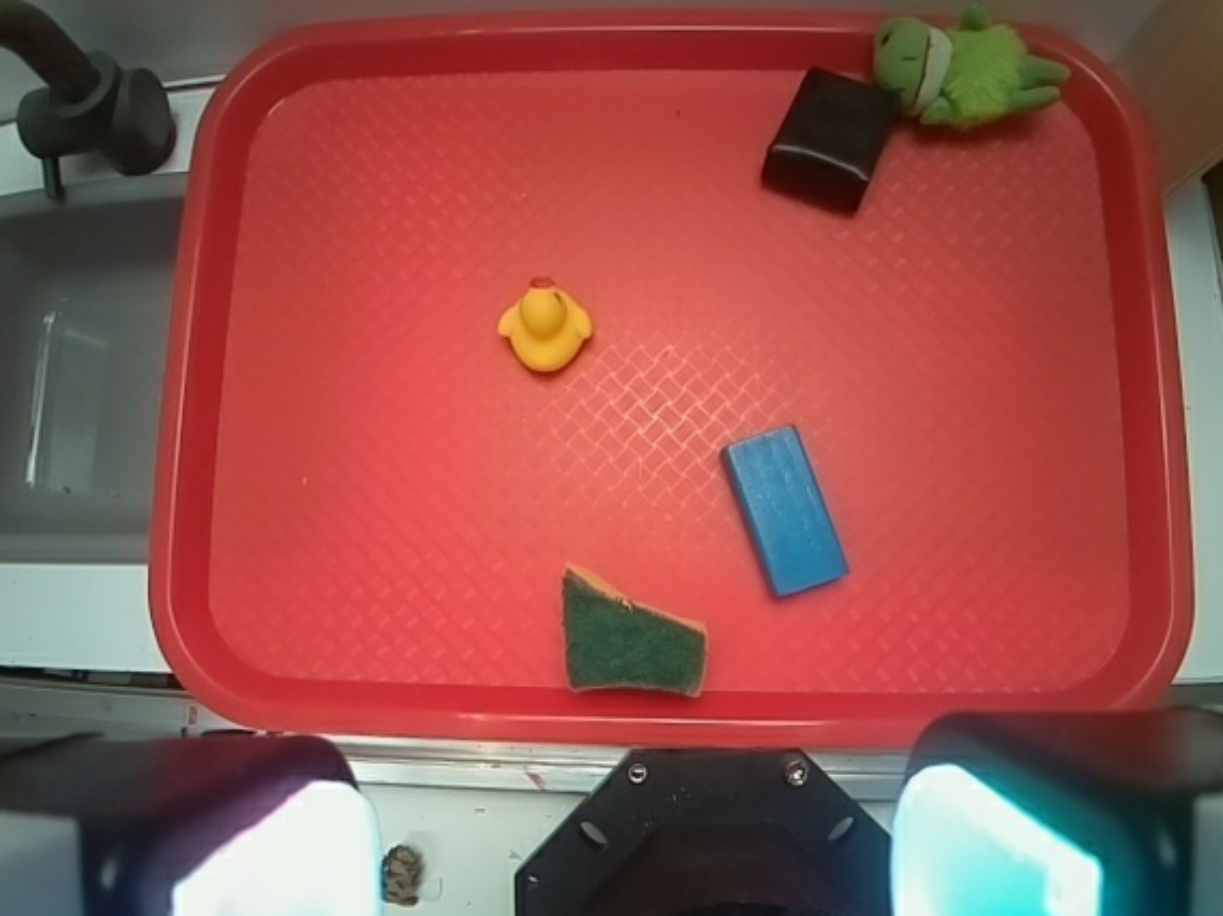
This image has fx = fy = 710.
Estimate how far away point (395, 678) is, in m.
0.288
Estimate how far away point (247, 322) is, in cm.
30.5
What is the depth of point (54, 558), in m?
0.303
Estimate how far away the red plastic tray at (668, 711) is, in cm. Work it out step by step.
Actual size ≈ 42.4 cm
Opposite edges: (166, 379), (1181, 379)
Size in the image = 1181 − 166 = 1015 px
Depth = focal length × actual size ÷ size in the image = 710 × 42.4 ÷ 1015 = 29.7 cm
